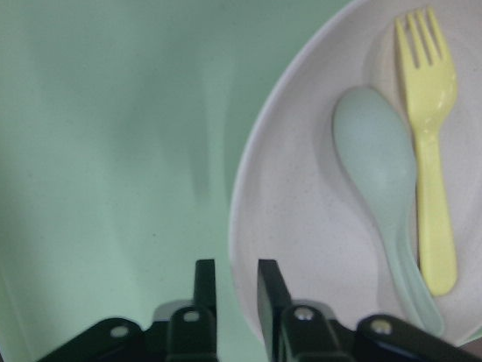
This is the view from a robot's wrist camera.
Input: So is the plate at [300, 215] closer to the fingertips, or the fork at [428, 75]? Answer in JSON.
Output: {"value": "plate"}
